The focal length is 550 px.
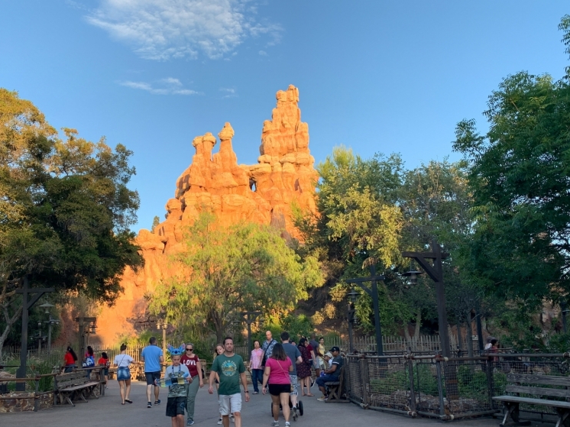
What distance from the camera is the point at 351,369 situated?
14.2 meters

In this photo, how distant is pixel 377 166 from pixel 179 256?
1878cm

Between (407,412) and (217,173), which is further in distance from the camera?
(217,173)

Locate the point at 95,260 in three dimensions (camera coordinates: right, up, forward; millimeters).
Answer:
(-7499, -1843, 21190)

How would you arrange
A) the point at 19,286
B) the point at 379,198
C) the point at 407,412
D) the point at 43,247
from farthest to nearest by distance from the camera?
the point at 379,198
the point at 19,286
the point at 43,247
the point at 407,412

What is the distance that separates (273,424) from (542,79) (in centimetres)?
1217

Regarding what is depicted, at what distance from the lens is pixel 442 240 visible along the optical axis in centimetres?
1757

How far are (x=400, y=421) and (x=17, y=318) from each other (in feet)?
101

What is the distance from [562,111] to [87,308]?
4477cm

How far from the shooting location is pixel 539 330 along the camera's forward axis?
55.7 ft

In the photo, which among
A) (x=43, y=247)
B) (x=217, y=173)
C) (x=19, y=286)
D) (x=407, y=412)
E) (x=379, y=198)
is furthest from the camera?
(x=217, y=173)

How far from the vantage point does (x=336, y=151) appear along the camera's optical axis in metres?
51.2

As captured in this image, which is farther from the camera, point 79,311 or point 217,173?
point 217,173

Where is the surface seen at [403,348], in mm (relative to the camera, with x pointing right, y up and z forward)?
(6253, -7161, 29051)

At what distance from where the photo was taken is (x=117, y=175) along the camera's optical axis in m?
24.9

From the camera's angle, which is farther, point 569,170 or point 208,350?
point 208,350

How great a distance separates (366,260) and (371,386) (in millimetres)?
28645

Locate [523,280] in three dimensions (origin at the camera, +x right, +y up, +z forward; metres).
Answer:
(6.22, -1.78, 14.74)

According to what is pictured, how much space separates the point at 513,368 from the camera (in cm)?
1021

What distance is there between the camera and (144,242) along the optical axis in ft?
212

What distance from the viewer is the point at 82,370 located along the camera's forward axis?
17.9 meters

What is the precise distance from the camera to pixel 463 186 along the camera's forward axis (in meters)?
42.0

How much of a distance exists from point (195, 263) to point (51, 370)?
16.2m
